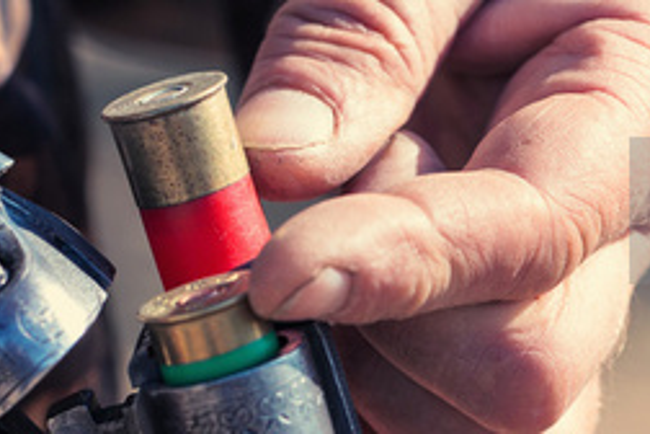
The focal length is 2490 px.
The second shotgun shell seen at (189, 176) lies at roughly 42.2 cm from the camera.
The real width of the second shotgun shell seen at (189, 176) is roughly 2.0 cm.
